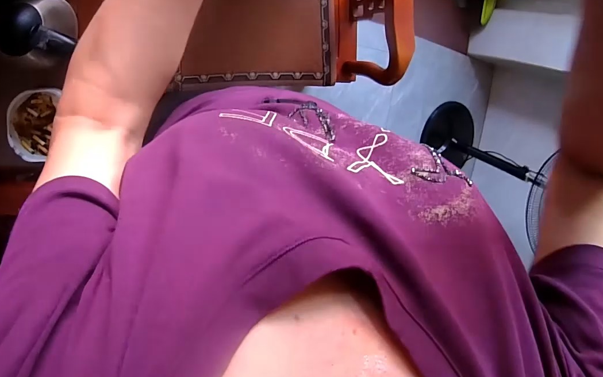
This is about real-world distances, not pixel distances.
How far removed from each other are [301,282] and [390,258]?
0.058 metres

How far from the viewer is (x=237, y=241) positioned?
5.51 inches

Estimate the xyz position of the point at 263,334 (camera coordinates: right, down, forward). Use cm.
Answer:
(-1.4, 6.1, 13.9)

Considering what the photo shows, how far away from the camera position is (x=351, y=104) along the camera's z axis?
140.6 cm

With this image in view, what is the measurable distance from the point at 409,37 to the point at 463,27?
98.7cm

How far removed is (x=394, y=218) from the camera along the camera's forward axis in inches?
7.59

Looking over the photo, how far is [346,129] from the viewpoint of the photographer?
10.63 inches

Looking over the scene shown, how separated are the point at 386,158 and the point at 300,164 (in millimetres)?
74

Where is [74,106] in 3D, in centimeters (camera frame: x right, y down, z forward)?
(-16.9, -6.3, 22.3)

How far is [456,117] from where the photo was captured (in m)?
1.610

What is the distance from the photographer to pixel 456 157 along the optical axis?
66.47 inches

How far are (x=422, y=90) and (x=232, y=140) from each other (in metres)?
1.538

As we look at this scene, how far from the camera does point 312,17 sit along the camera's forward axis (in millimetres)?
915

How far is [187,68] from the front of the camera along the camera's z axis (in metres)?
0.839

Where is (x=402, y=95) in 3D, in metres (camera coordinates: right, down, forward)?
(0.463, -0.404, 1.510)

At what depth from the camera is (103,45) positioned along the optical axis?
219 millimetres
